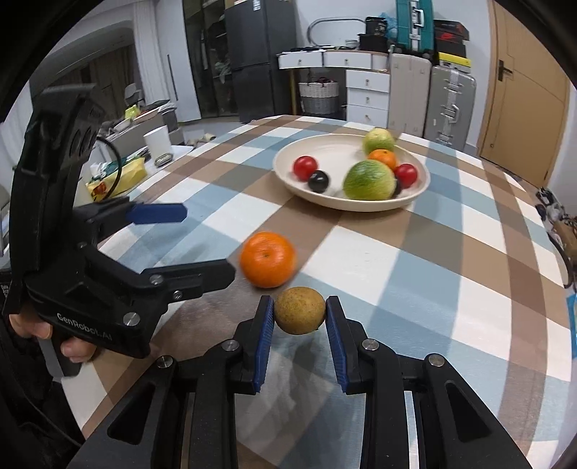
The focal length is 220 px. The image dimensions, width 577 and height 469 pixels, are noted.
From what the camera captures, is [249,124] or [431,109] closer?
[249,124]

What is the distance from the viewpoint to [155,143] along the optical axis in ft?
1.937

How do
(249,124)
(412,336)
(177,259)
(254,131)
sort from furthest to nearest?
1. (249,124)
2. (254,131)
3. (177,259)
4. (412,336)

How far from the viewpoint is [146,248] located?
212 millimetres

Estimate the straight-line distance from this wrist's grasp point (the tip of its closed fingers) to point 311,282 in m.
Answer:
0.044

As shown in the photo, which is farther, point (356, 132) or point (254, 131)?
point (254, 131)

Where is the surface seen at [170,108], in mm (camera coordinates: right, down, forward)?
(-1059, -1162, 1311)

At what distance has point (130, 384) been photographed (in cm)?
11.0

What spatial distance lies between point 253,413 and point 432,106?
182.6 cm

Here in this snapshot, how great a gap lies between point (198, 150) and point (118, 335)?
0.452 meters

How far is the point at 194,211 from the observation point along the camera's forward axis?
249 millimetres

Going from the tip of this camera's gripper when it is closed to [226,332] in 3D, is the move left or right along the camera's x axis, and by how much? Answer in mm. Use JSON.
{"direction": "left", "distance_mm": 53}

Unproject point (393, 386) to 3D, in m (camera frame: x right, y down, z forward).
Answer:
(0.029, 0.042, 0.054)

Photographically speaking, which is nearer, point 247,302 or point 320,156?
point 247,302

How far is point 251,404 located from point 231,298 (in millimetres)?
82

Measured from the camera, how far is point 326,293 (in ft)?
0.534

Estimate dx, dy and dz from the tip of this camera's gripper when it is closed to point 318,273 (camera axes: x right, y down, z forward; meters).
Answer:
(0.015, -0.018, 0.047)

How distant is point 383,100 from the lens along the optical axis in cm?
132.9

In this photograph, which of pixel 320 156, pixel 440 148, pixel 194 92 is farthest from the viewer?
pixel 194 92

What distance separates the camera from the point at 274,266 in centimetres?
15.0

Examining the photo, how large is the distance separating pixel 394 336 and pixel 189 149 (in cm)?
83.9

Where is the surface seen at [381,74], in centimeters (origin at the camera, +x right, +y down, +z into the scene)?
(61.1, -130.1, 117.2)

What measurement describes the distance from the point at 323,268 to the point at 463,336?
5.08 inches

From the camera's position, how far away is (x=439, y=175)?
0.283 meters

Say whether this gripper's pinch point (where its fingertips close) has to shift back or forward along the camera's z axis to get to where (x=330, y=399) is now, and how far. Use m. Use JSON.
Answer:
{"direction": "back", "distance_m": 0.018}

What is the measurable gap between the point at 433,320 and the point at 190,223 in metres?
0.261

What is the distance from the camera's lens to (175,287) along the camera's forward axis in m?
0.095
